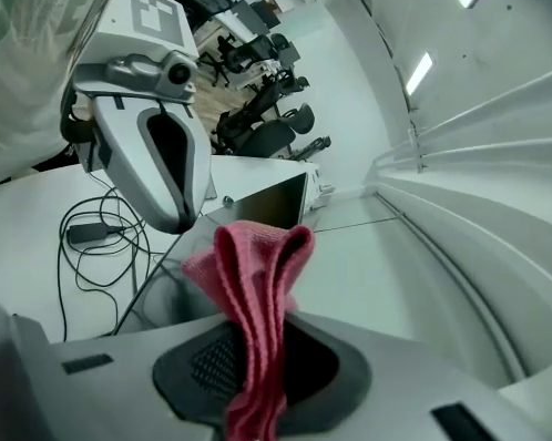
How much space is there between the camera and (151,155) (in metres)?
0.082

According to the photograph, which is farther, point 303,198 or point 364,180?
point 364,180

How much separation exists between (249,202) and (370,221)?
1835 millimetres

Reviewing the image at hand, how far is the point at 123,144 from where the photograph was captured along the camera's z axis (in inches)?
2.66

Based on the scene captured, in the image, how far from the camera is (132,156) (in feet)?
0.234

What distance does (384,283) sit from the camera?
2.509 feet

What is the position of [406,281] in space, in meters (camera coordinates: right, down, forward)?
(0.661, 0.301, 0.704)

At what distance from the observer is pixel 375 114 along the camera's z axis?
130.50 inches

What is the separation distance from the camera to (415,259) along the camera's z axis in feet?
2.765

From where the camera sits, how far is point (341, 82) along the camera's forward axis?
3.323 metres

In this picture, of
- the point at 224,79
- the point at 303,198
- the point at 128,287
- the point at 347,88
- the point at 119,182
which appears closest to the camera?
the point at 119,182

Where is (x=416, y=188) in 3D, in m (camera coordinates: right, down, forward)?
(1.478, -0.343, 1.490)

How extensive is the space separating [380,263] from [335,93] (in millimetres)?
4234

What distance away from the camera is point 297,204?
217 mm

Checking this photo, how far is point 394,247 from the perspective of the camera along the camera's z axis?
107.1 cm

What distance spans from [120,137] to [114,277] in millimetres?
435

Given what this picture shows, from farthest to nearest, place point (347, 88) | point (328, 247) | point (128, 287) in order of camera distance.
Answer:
point (347, 88) → point (328, 247) → point (128, 287)

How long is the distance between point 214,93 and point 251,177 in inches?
78.39

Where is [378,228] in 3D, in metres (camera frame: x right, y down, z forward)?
(0.992, 0.073, 1.498)

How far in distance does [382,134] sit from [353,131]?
71.7cm

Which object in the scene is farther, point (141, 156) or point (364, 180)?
point (364, 180)

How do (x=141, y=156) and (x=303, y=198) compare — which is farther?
(x=303, y=198)

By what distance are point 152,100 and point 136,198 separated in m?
0.084
